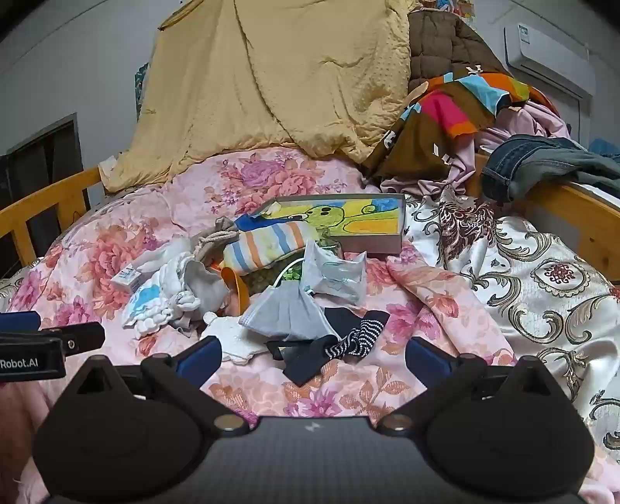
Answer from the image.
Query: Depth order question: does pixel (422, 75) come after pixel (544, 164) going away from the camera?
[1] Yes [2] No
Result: 1
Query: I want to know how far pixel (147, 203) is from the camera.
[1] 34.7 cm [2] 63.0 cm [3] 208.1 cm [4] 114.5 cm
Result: 2
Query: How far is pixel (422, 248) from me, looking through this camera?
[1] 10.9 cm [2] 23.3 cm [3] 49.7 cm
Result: 3
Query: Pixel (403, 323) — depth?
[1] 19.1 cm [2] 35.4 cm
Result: 2
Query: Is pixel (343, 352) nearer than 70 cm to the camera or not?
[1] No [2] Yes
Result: 2
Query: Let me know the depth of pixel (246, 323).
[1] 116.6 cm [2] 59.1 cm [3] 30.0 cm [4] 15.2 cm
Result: 3
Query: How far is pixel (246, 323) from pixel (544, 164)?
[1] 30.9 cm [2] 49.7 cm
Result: 2
